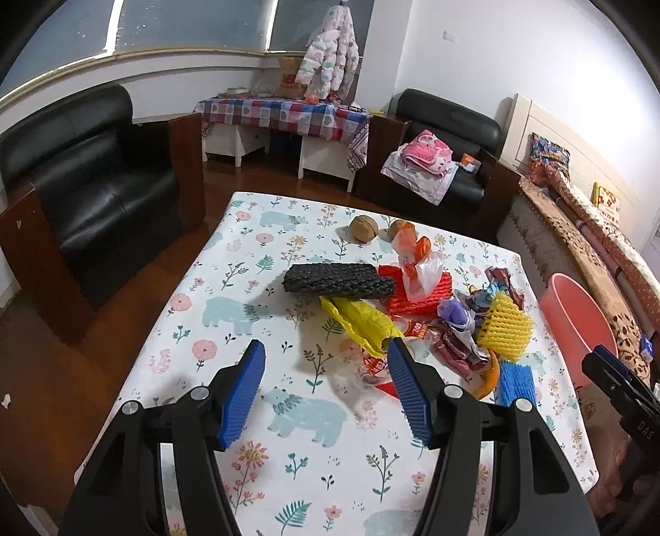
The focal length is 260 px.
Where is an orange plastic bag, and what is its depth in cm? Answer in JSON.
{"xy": [413, 248], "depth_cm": 25.1}
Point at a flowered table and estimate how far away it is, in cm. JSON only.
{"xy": [231, 313], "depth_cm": 22.9}
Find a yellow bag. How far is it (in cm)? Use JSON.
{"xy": [363, 324], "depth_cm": 19.4}
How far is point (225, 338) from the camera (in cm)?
20.9
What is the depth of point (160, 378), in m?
0.164
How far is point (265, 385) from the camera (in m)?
0.185
